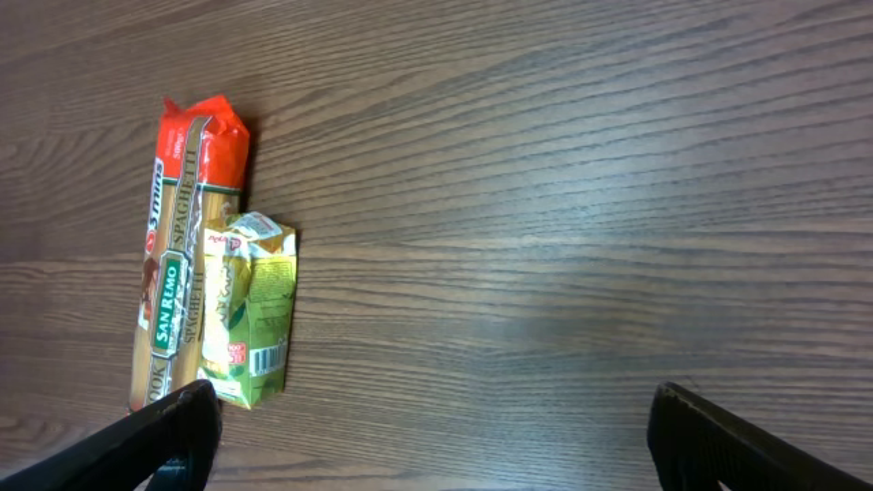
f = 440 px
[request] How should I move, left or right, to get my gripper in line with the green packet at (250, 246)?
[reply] left
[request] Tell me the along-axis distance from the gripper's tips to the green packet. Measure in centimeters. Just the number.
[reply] 21.3
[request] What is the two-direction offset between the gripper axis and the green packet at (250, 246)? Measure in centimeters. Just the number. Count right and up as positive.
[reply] -13.1, -6.1
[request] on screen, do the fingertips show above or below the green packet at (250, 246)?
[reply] below
